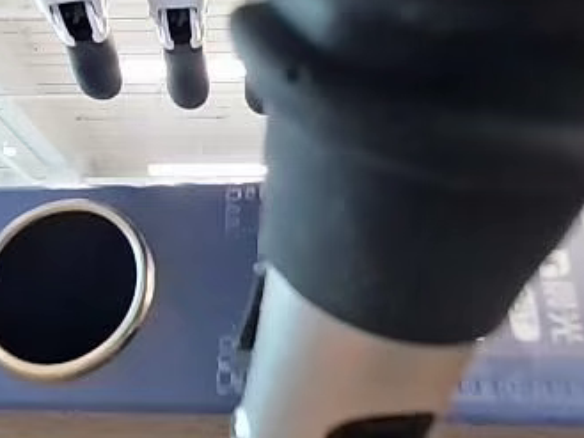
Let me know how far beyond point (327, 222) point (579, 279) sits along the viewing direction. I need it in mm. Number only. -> 78
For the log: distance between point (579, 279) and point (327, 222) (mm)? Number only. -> 101
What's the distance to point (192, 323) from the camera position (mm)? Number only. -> 123
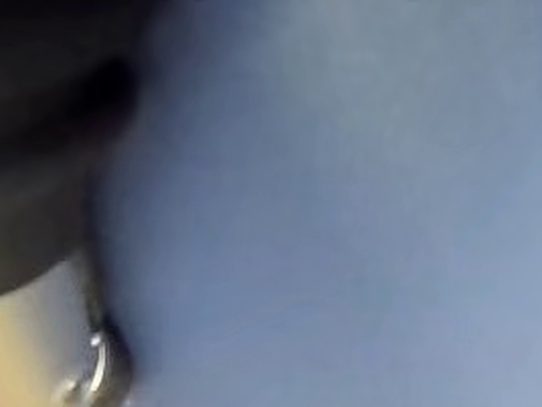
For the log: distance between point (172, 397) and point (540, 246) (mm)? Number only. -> 71
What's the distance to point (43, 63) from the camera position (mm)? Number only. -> 69
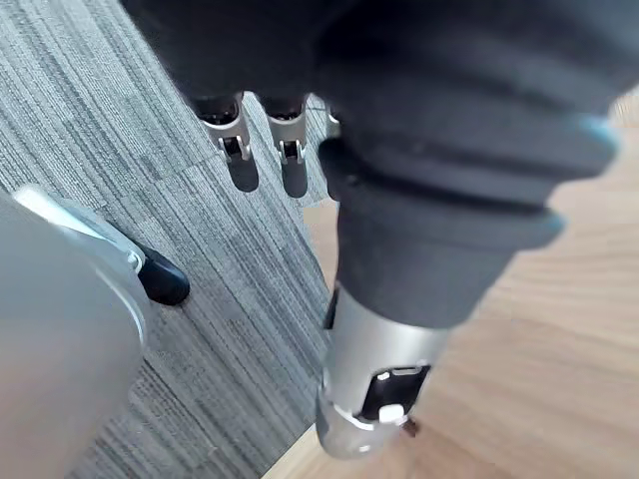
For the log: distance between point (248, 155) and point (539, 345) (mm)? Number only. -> 310
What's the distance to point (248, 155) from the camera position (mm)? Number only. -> 167
